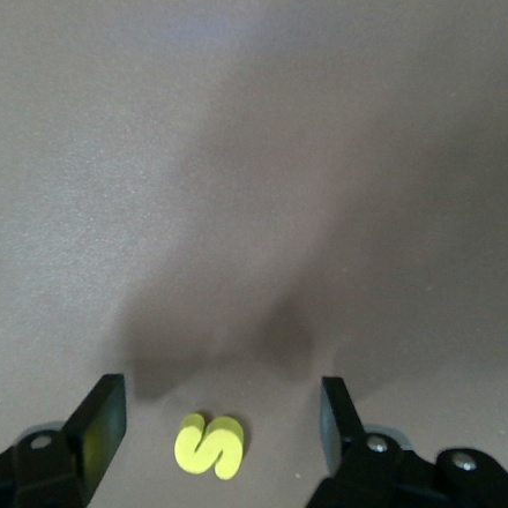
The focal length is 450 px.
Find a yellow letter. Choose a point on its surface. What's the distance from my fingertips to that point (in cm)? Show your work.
Where the fingertips would meet: at (226, 395), depth ≈ 16.4 cm
Yellow letter: at (200, 450), depth ≈ 15.7 cm
Ahead = object depth − fingertip depth = 15.7 − 16.4 = -0.7 cm
Right of the fingertips ≈ -0.9 cm
Down from the fingertips ≈ 1.7 cm
Distance = √(ahead² + right² + down²) = √((-0.7)² + (-0.9)² + 1.7²) = 2.0 cm
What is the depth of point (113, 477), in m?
0.170
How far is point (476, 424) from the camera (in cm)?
16.0
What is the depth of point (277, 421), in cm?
16.3
